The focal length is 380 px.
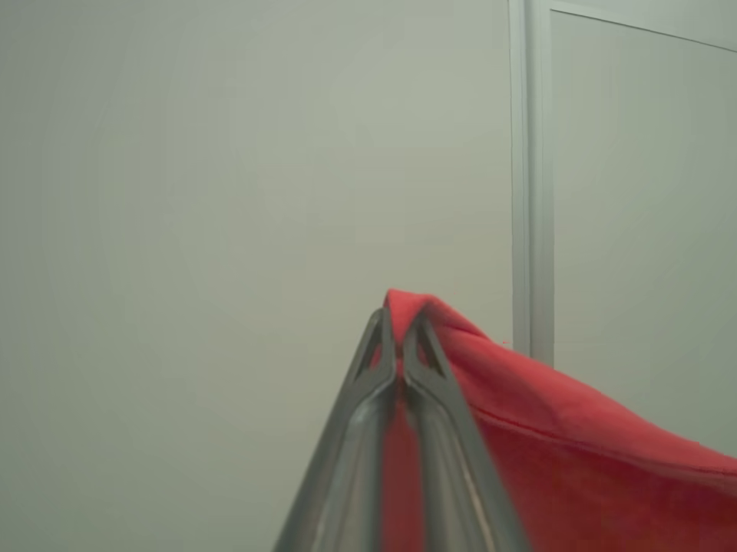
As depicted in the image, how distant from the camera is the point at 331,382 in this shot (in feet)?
1.567

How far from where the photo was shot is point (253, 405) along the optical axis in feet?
1.504

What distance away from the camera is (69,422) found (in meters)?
0.420

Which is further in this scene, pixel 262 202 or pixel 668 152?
pixel 668 152

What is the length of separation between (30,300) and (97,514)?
245mm

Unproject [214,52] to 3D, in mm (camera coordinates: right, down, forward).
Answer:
(-178, -260, 460)

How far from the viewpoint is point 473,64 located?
1.736 feet

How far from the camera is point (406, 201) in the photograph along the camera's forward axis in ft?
1.659

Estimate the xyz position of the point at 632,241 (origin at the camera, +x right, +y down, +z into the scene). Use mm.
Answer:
(435, -58, 580)

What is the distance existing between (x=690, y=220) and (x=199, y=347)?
31.34 inches

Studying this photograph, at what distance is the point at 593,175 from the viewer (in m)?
0.570

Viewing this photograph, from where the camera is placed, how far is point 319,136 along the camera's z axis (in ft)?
1.587

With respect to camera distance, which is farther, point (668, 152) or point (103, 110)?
point (668, 152)

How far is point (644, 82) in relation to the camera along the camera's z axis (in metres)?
0.578

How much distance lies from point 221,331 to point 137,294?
0.098 meters

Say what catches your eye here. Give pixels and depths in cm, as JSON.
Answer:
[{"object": "vertical joint strip", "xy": [522, 177], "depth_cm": 54.5}, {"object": "plain pale grey-green wall", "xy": [183, 192], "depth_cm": 45.1}]

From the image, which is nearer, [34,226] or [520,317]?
[34,226]

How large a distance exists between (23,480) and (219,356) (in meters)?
0.235
